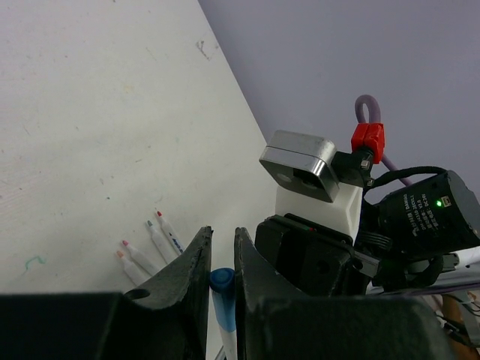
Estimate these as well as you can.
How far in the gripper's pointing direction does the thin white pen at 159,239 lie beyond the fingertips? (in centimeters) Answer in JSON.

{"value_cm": 11.1}

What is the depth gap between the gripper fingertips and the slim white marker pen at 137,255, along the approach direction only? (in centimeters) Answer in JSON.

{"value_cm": 8.0}

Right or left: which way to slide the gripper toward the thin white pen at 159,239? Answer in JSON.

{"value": "left"}

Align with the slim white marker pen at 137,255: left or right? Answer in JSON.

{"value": "left"}

